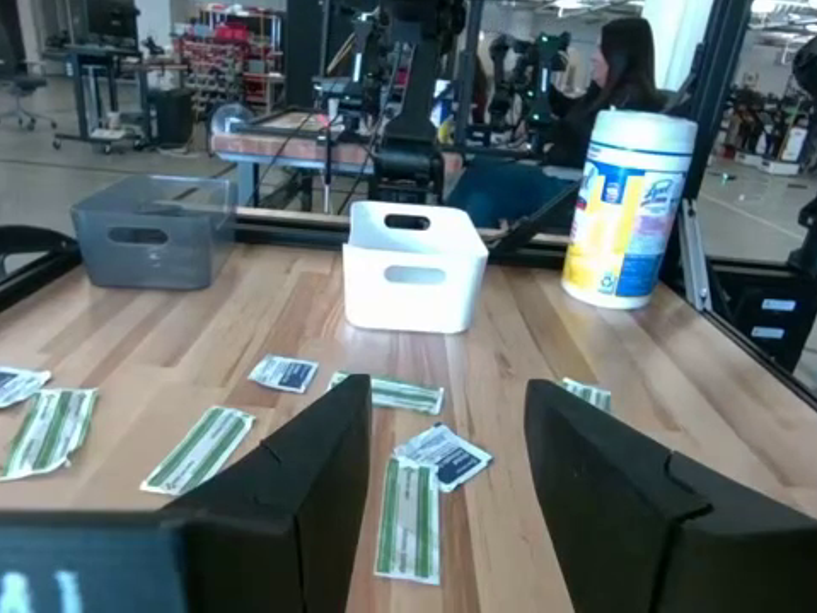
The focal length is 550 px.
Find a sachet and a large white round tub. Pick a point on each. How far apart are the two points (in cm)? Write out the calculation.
Sachet: at (442, 456), depth ≈ 37.2 cm
Large white round tub: at (623, 207), depth ≈ 59.3 cm
Offset in the image plane ≈ 29.5 cm
Depth offset = 59.3 − 37.2 = 22.1 cm
Distance = √(offset in the image plane² + depth offset²) = √(29.5² + 22.1²) = 36.9 cm
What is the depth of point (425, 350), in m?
0.514
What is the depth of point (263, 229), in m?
0.754
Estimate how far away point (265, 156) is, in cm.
176.7
